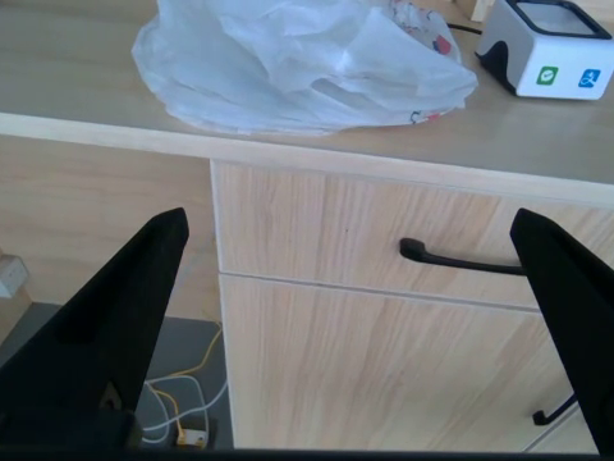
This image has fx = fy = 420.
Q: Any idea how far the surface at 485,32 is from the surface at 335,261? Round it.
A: 12 in
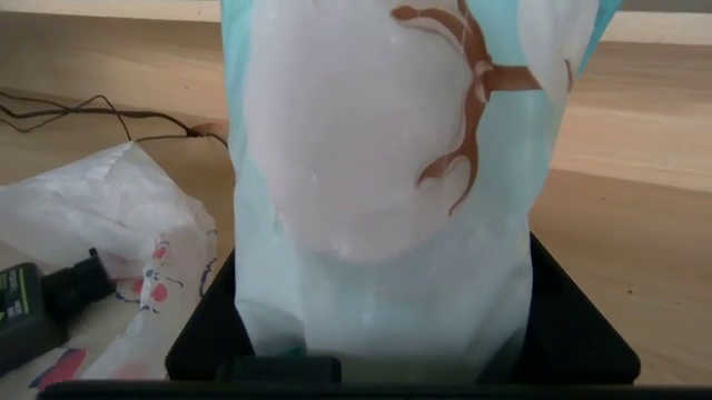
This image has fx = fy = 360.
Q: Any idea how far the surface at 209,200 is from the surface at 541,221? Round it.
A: 12 in
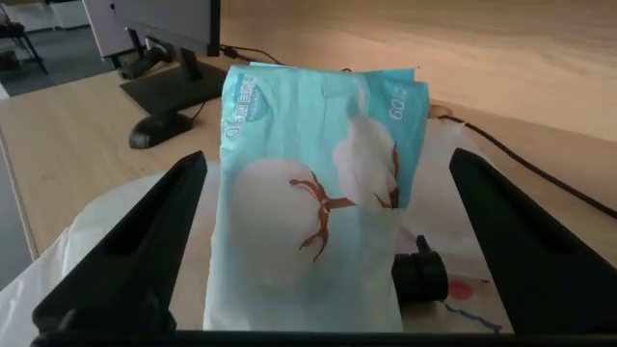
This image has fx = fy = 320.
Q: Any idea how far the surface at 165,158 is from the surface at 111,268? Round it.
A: 12 in
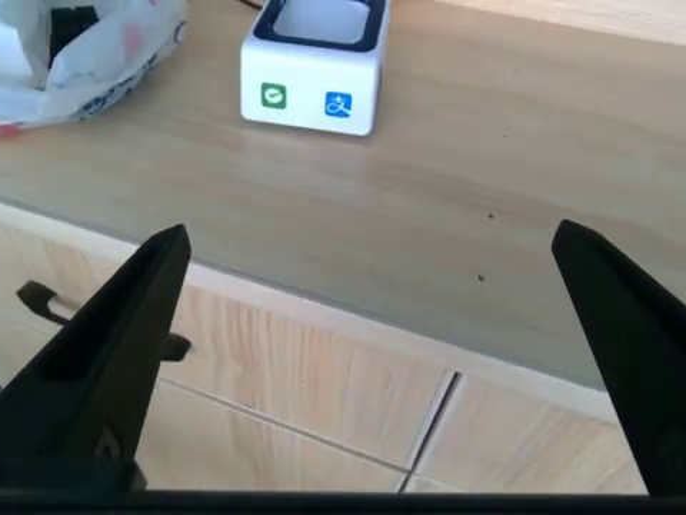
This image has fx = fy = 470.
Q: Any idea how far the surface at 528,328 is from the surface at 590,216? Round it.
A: 4 in
